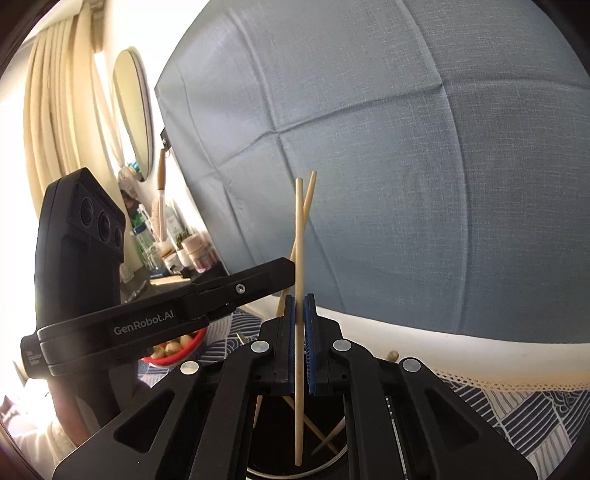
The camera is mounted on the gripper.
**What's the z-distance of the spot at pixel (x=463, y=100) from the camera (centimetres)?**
12.1 cm.

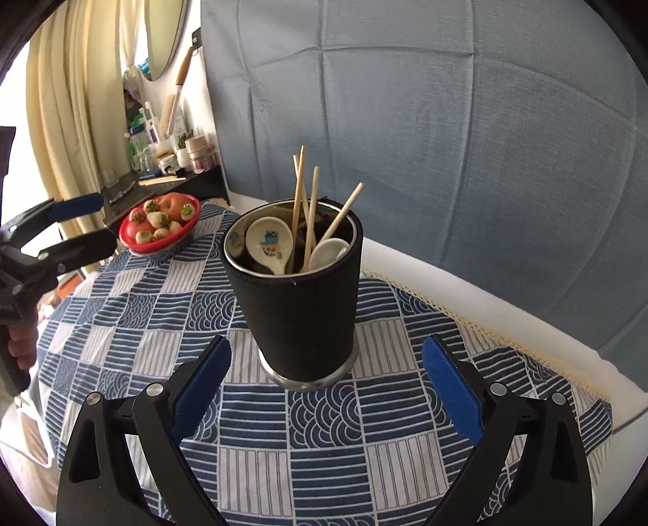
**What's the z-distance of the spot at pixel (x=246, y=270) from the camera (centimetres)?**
15.0 cm.

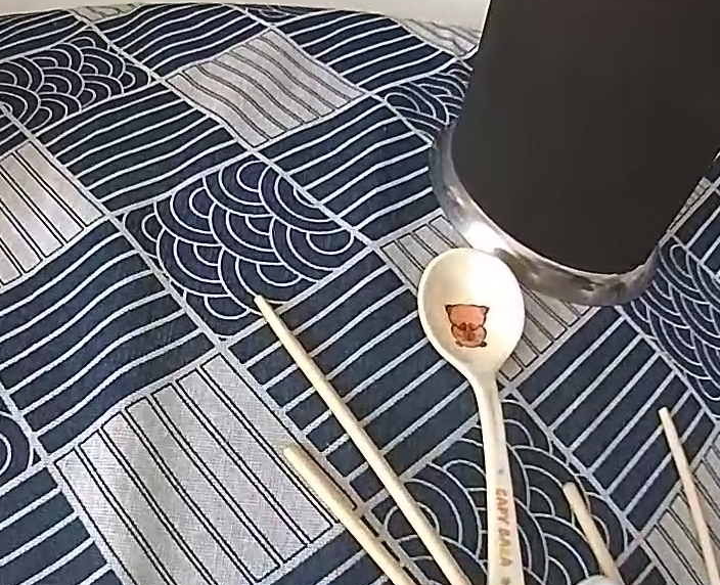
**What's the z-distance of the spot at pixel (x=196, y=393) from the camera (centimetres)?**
20.7 cm.

